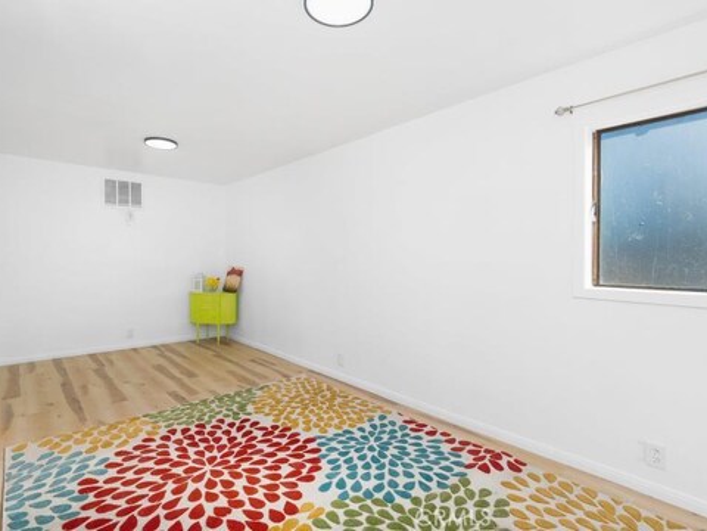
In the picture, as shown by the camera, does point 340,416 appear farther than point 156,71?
Yes

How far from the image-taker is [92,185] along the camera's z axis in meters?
4.75

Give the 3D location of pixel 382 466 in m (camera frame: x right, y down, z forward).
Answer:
(0.16, 1.21, 2.40)

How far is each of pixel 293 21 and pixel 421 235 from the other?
6.17 ft

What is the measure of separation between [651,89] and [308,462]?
2.84 meters

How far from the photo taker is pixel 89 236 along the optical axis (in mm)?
4742

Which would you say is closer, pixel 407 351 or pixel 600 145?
pixel 600 145

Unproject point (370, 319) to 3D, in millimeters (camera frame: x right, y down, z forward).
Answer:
(146, 508, 3764)

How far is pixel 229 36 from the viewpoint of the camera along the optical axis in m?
2.07

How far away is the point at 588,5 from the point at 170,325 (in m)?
5.57

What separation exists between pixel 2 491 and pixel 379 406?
252 cm

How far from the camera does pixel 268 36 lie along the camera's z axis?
208cm

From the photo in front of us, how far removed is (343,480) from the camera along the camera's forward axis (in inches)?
88.1

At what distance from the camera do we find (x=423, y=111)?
10.5 ft

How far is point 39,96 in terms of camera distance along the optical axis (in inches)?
105

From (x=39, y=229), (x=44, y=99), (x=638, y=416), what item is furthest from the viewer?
(x=39, y=229)

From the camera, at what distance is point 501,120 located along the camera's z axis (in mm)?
2836

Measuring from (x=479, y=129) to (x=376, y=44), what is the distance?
1100mm

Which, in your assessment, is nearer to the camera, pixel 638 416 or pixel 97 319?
pixel 638 416

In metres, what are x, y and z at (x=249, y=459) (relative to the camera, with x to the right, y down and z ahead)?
(-0.65, 1.20, 2.41)

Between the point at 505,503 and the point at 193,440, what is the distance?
195 centimetres

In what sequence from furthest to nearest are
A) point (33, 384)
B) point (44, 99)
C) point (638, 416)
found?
point (33, 384), point (44, 99), point (638, 416)

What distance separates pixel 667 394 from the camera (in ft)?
7.29
